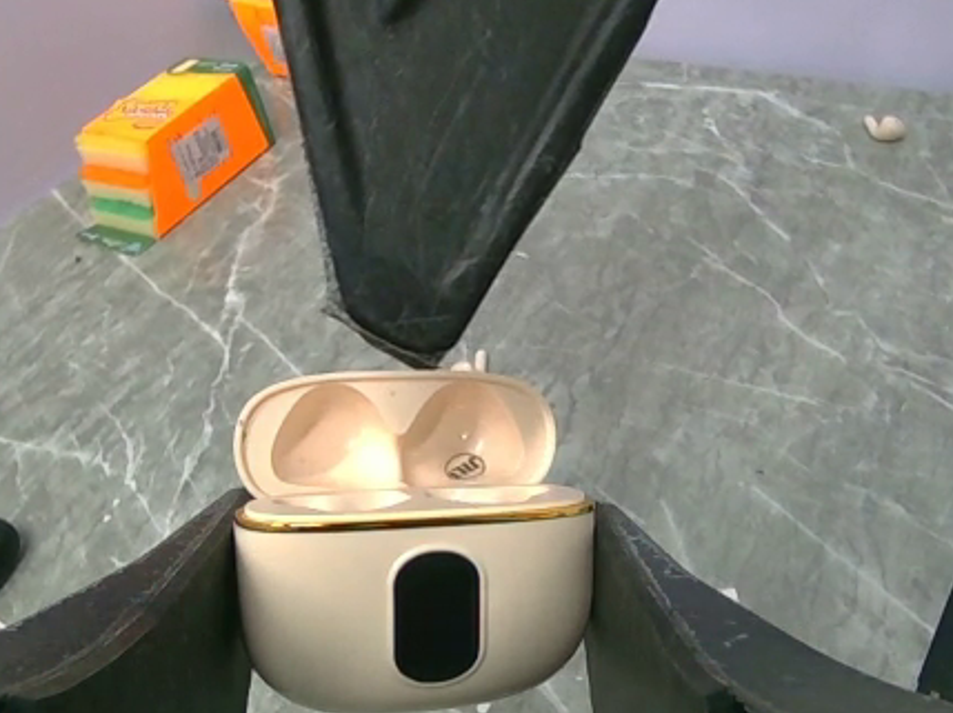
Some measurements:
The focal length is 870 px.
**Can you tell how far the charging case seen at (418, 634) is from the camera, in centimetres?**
approx. 11.8 cm

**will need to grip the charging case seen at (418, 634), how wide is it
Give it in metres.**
approx. 0.051 m

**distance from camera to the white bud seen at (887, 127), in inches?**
approx. 21.8 in

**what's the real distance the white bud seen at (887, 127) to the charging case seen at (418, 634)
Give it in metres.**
approx. 0.558 m

